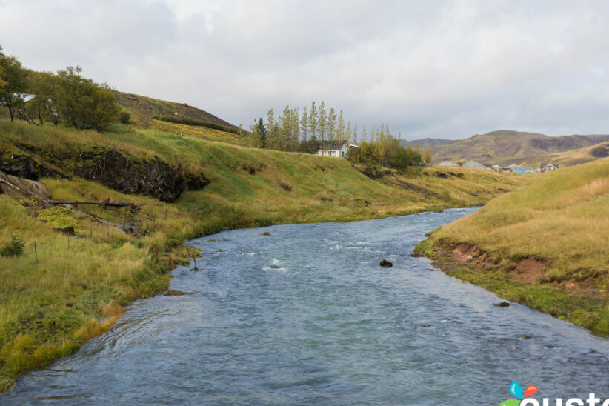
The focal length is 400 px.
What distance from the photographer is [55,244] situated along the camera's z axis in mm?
23476

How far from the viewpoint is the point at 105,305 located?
17.5 meters

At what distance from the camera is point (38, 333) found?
14.0m

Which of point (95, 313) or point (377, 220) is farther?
point (377, 220)

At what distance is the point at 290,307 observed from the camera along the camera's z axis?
18.3 metres

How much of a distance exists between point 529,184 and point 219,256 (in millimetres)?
34587

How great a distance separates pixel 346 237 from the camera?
42.9 metres

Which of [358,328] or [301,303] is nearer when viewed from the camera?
[358,328]

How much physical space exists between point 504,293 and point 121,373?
1670 centimetres

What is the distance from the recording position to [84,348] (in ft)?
46.1

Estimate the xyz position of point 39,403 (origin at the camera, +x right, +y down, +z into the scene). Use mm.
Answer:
(-6536, 4969, 10566)

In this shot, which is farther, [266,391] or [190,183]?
[190,183]

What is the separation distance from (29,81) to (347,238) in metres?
40.0

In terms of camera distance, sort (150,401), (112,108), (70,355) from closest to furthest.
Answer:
(150,401) < (70,355) < (112,108)

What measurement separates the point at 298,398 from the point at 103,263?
1566cm

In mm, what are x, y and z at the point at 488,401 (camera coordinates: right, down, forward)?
(4679, 5025, 9960)

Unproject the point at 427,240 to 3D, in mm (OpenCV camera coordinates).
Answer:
(11838, 3605, 37792)

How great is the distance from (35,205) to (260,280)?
725 inches

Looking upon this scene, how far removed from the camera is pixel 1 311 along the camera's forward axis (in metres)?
14.3

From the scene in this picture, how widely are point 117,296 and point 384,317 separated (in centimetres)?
1207

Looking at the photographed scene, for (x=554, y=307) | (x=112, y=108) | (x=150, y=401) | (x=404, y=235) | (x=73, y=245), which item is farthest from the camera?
(x=112, y=108)

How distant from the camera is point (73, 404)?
10.5 metres

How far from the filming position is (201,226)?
4411cm
